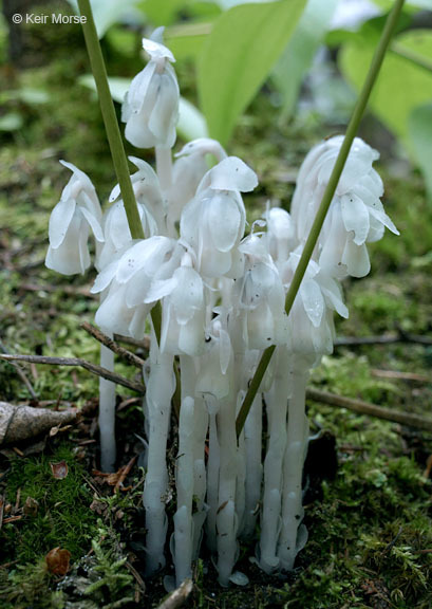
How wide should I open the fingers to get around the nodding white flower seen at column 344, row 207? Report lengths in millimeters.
24 millimeters
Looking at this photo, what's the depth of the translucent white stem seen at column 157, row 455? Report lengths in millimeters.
248 millimeters
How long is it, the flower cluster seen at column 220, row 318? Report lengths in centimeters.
14.8 centimeters
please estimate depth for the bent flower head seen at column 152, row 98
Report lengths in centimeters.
25.3 centimeters
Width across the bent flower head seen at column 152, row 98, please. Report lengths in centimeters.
1.4 centimeters
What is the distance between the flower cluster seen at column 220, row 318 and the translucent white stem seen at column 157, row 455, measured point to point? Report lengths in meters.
0.040 meters
